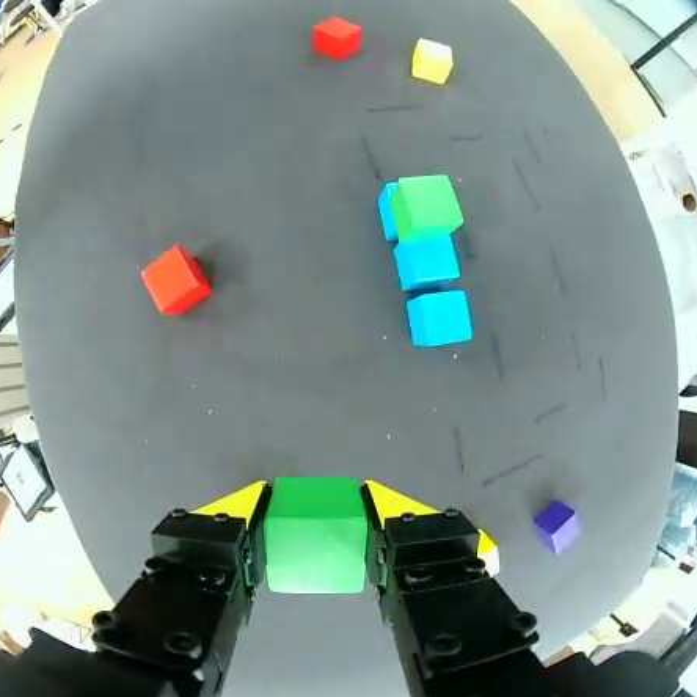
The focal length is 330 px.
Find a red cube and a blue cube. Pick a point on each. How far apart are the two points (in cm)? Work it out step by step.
Red cube: pixel (176, 281), depth: about 17.7 cm
Blue cube: pixel (437, 314), depth: about 18.3 cm
Offset in the image plane: about 15.3 cm
Depth offset = 18.3 - 17.7 = 0.6 cm
Total distance = sqrt(offset in the image plane^2 + depth offset^2) = sqrt(15.3^2 + 0.6^2) = 15.3 cm
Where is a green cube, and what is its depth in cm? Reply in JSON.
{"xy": [314, 518], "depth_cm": 8.3}
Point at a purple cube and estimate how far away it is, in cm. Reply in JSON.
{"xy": [556, 521], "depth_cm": 20.7}
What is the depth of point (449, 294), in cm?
18.2
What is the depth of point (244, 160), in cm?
20.2
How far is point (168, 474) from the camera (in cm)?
21.4
